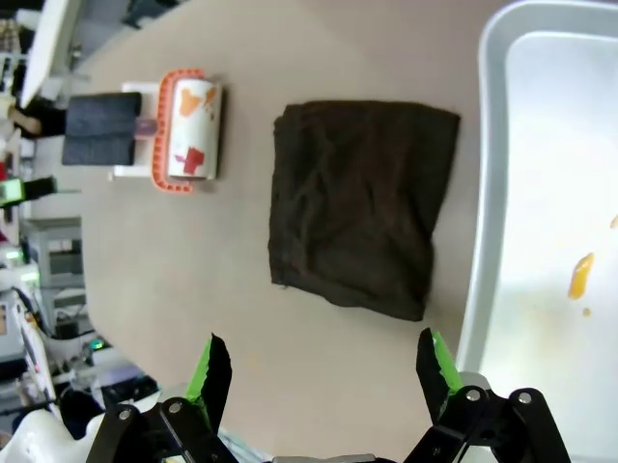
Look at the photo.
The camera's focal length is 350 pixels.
Q1. Is the surface at (86, 182) less than 100 centimeters out from the lens? Answer yes or no.
A1. Yes

Q2. Which of these is closer to the viewer: the surface at (129, 55) or the surface at (525, 310)?
A2. The surface at (525, 310)

Q3. Pick the nearer of the surface at (513, 137) and the surface at (126, 134).
A3. The surface at (513, 137)

Q4. How far is the surface at (15, 222) from me, looking through this camera in cm?
A4. 150.9 centimeters

Q5. What's the camera depth reading for the surface at (456, 348) in cm?
A5. 24.6 centimeters

